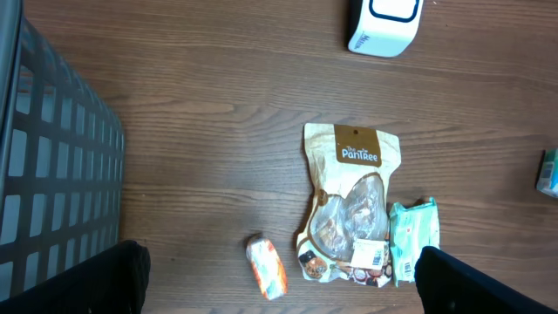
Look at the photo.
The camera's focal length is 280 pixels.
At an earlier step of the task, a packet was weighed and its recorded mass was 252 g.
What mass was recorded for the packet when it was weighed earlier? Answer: 252 g
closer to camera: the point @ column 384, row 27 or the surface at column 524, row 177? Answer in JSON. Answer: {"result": "point @ column 384, row 27"}
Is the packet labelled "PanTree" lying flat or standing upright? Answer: Lying flat
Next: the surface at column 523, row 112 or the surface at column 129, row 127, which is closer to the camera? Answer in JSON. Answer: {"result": "surface at column 129, row 127"}
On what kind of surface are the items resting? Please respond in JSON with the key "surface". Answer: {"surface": "brown wood-grain surface"}
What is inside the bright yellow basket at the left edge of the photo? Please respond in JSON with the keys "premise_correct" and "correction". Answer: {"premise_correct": false, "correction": "The basket at the left edge is grey, not bright yellow, and its contents cannot be clearly seen."}
